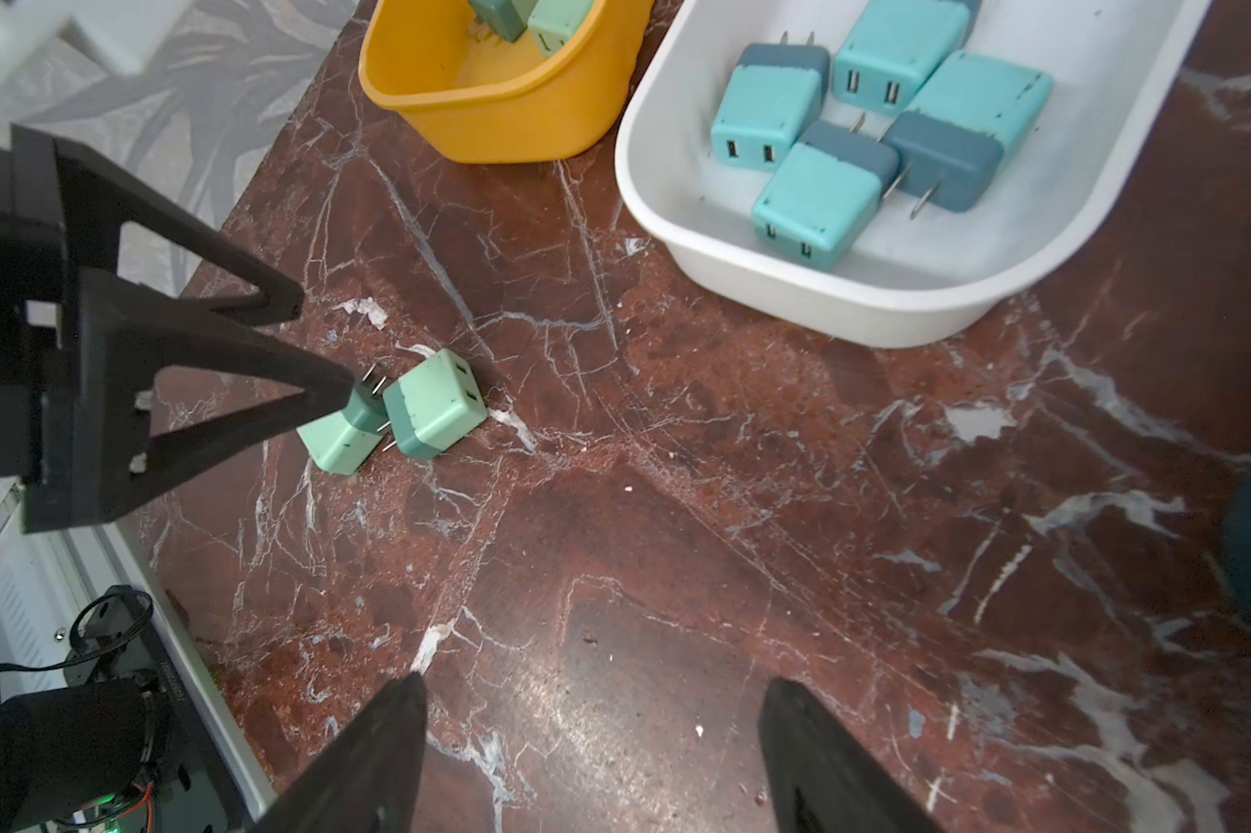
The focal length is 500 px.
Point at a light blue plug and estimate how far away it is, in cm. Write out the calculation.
Location: (819, 203)
Endpoints: (782, 164), (868, 222)
Size in pixels = sqrt((868 - 782)^2 + (222 - 164)^2) = 104 px
Physical size: about 4.3 cm
Depth = focal length * physical size / size in pixels = 500 * 4.3 / 104 = 20.7 cm
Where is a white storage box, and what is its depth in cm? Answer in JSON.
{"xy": [1107, 32], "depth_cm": 20.3}
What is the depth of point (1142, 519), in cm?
16.7
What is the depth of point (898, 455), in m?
0.199
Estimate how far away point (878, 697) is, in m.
0.183
